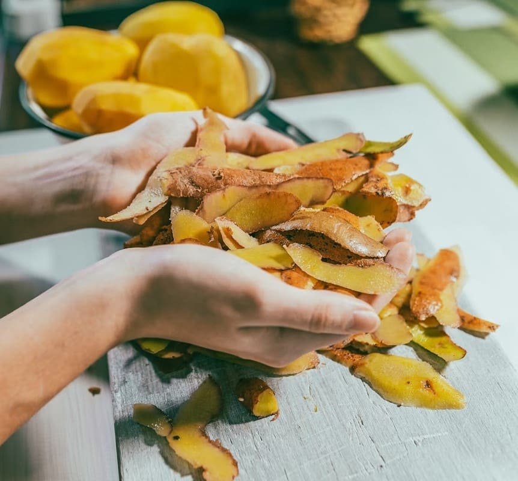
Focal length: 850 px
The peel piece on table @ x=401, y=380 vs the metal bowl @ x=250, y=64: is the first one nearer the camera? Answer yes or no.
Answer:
yes
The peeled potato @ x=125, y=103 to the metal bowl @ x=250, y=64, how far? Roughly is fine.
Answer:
0.13 metres
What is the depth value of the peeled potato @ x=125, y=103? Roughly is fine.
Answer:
0.66 metres
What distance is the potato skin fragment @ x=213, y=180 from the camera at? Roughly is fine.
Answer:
0.53 metres
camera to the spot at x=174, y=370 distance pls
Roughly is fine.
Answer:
0.53 metres
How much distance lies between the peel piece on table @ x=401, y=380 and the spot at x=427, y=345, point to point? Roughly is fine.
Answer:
0.04 metres
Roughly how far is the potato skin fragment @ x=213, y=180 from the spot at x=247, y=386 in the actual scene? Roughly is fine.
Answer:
0.13 metres
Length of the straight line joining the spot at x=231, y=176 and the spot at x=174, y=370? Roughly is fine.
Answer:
0.13 metres
